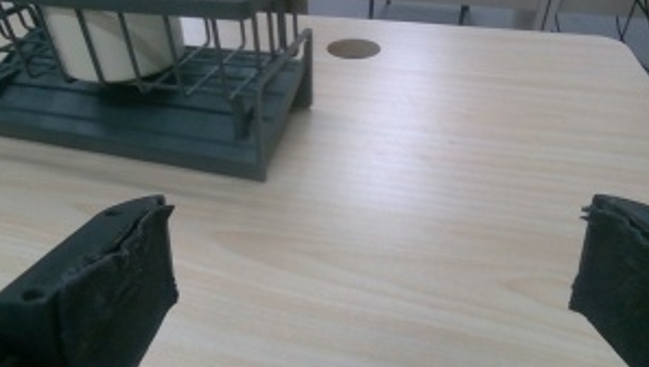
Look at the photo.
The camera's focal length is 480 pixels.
the spot at column 248, row 287 distance from lens: 22.1 cm
basket in view: yes
disc (x, y): column 355, row 49
